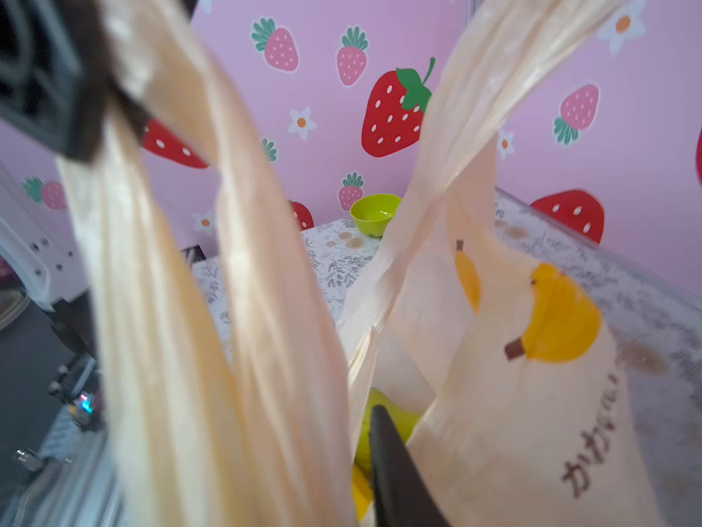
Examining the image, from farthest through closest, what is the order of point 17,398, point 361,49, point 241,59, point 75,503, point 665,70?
point 361,49 > point 241,59 > point 17,398 > point 665,70 > point 75,503

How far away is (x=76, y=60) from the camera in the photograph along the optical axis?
0.131 feet

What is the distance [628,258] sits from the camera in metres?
0.483

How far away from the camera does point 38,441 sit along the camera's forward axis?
1.239ft

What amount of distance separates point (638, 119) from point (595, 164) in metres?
0.081

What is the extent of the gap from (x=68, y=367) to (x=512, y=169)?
876mm

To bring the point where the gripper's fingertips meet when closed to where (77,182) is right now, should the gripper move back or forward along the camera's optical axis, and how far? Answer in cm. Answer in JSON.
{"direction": "back", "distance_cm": 4.8}

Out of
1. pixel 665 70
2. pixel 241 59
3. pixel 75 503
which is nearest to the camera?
pixel 75 503

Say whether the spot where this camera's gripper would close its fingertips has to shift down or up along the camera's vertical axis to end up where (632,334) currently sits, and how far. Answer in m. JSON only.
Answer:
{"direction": "down", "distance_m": 0.033}

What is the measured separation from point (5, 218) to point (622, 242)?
32.59 inches

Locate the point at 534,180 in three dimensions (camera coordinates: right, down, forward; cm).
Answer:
(38.1, -16.2, 62.2)

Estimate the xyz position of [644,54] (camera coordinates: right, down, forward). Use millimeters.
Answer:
(389, -260, 397)

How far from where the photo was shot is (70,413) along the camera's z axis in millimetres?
389

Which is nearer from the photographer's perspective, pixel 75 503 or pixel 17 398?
pixel 75 503

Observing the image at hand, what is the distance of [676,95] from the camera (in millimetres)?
380

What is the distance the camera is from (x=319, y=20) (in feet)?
1.818

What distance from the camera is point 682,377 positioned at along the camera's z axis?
1.081 ft

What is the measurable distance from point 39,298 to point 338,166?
0.567m

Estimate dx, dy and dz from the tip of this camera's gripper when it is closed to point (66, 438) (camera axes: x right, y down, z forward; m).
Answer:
(-0.367, 0.164, 0.280)

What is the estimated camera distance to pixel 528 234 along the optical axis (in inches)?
21.77

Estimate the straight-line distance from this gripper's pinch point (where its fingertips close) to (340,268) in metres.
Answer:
0.467

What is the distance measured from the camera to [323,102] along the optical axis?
2.067 feet

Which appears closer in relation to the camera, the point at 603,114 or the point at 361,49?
the point at 603,114

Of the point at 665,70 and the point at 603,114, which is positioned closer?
the point at 665,70

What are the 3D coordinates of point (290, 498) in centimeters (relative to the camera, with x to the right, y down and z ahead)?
(-1.2, 4.3, 5.8)

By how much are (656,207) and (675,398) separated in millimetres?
256

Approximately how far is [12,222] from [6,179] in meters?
0.047
